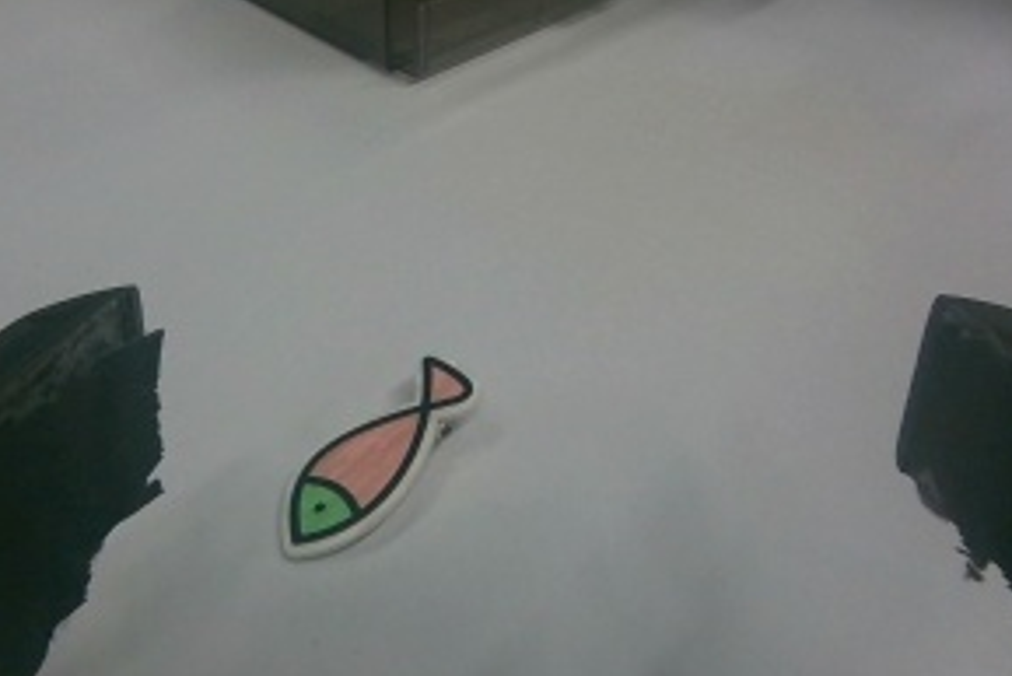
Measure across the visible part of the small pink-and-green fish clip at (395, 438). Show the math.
True size ≈ 5.7 cm
Edge pixels: (284, 550), (462, 372)
Size in pixels = √((462 - 284)² + (550 - 372)²) = 252 px
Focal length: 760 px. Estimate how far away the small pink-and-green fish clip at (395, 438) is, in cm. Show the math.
Depth = focal length × true size / size in pixels = 760 × 5.7 / 252 = 17.2 cm
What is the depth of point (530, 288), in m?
0.226
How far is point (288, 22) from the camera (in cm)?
34.6
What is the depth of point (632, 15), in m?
0.374
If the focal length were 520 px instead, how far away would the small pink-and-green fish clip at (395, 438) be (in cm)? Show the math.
Depth = focal length × true size / size in pixels = 520 × 5.7 / 252 = 11.8 cm
